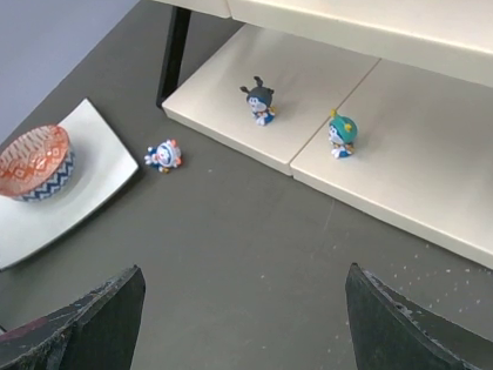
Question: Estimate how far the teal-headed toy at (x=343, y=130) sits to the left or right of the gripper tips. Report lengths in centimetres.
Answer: right: 9.1 centimetres

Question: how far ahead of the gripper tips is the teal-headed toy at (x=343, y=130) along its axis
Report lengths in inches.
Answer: 10.8 inches

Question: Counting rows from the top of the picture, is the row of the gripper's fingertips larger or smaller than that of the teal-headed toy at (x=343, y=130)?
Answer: larger

